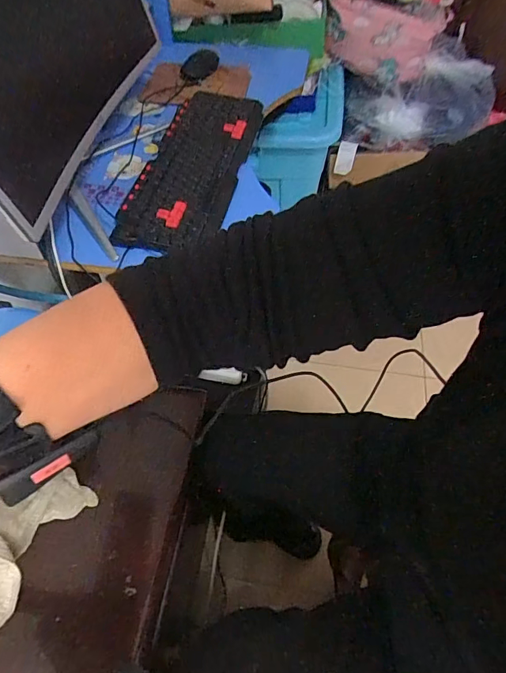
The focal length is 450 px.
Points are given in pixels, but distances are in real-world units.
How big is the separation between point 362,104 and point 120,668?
4.922 ft

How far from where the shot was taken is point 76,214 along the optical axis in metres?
0.683

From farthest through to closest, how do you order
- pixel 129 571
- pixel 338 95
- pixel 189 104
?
pixel 338 95, pixel 189 104, pixel 129 571

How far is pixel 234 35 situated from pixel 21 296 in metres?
0.887

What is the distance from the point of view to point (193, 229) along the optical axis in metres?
0.658

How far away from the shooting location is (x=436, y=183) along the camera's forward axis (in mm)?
261

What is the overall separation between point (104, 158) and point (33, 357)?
26.18 inches

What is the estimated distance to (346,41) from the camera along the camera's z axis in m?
1.330

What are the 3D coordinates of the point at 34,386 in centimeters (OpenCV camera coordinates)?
(-11.5, 2.6, 23.5)

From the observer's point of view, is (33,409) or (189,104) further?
(189,104)

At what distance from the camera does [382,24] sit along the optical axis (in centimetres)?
133.6

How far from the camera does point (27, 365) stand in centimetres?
23.5

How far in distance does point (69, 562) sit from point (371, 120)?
1.429 m

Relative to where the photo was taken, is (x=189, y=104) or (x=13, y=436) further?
(x=189, y=104)

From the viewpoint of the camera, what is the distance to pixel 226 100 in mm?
872

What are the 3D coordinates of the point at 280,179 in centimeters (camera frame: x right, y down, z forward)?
(7.8, -45.1, 129.2)

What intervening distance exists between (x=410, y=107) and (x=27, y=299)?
1.325 m

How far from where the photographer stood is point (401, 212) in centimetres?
27.5

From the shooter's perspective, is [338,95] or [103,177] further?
[338,95]

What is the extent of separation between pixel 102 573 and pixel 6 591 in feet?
1.104

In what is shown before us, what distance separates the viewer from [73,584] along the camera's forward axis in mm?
578

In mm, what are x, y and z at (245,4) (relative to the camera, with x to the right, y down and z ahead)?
(-17, -783, 1048)

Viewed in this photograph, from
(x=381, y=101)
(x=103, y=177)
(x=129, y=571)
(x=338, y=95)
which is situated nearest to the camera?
(x=129, y=571)
